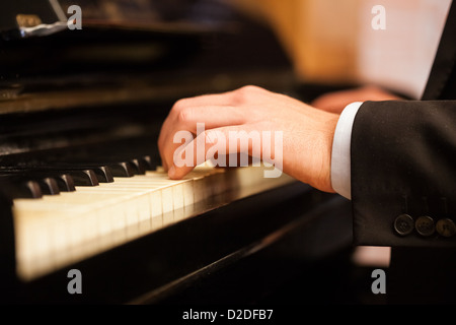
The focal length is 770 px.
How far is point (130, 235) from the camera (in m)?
0.589
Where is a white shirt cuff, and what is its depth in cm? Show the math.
Position in the image: (343, 151)
Edge pixels: (338, 193), (348, 105)
Apparent size = √((348 - 338)² + (193 - 105)²) = 89 px
Physical size ≈ 8.0 cm
Distance = focal length · physical size / apparent size = 770 · 8.0 / 89 = 69.2 cm
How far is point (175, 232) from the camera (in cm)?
61.9
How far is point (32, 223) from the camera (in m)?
0.533
